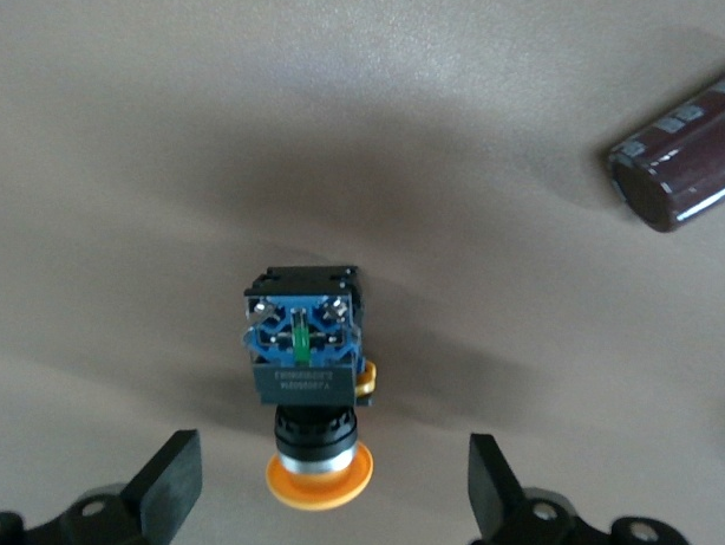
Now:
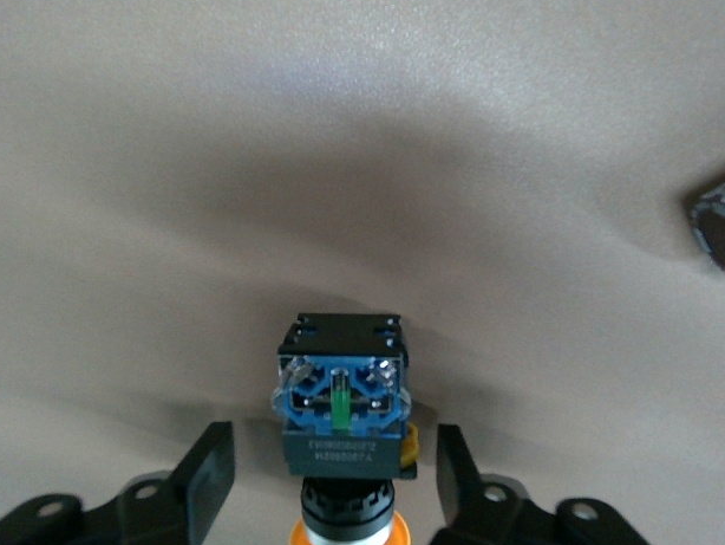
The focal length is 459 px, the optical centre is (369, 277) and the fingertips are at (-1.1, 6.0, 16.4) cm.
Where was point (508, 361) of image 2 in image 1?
[465, 312]
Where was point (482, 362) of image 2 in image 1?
[449, 318]
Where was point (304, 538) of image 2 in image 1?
[279, 465]
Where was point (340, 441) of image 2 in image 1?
[302, 372]
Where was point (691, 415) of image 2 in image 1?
[622, 352]
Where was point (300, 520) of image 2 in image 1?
[276, 453]
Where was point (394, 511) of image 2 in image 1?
[358, 440]
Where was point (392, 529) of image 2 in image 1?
[356, 454]
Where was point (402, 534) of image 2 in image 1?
[365, 460]
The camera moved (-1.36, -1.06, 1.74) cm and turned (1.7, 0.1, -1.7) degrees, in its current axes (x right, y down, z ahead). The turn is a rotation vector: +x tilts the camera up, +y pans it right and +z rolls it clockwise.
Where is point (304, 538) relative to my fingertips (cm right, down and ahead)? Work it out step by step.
Same point in image 1: (279, 465)
Lens distortion: small
Without the rotation = (279, 465) rotated by (-1.7, -0.1, 1.7) degrees = (271, 478)
Shift in y = 478 - 538 = -60 px
Pixels from centre = 478 - 277 = 201 px
Depth = (focal length × move down - pixels from centre × move ahead) / shift = (459 × (-1.06) - 201 × 1.74) / (-60) = (-486.54 - 349.74) / (-60) = -836.28 / (-60) = 13.9 cm
Right of the camera = (x - centre x) × depth / focal length = (304 - 369) × 13.9 / 459 = -2.0 cm
Down from the camera = (y - centre y) × depth / focal length = (538 - 277) × 13.9 / 459 = 7.9 cm
From the fingertips = (right, down, depth) - fingertips = (-2.0, 7.9, 13.9) - (-1.1, 6.0, 16.4) = (-0.9, 1.9, -2.5) cm
Between the fingers? maybe
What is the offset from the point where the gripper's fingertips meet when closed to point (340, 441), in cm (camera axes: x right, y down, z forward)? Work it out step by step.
Same point in image 1: (302, 372)
Lens distortion: small
Without the rotation = (302, 372) rotated by (-1.7, -0.1, 1.7) degrees = (298, 384)
Shift in y = 384 - 441 = -57 px
Pixels from centre = 384 - 277 = 107 px
Depth = (focal length × move down - pixels from centre × move ahead) / shift = (459 × (-1.06) - 107 × 1.74) / (-57) = (-486.54 - 186.18) / (-57) = -672.72 / (-57) = 11.8 cm
Right of the camera = (x - centre x) × depth / focal length = (340 - 369) × 11.8 / 459 = -0.7 cm
Down from the camera = (y - centre y) × depth / focal length = (441 - 277) × 11.8 / 459 = 4.2 cm
From the fingertips = (right, down, depth) - fingertips = (-0.7, 4.2, 11.8) - (-1.1, 6.0, 16.4) = (0.4, -1.8, -4.6) cm
Between the fingers? no
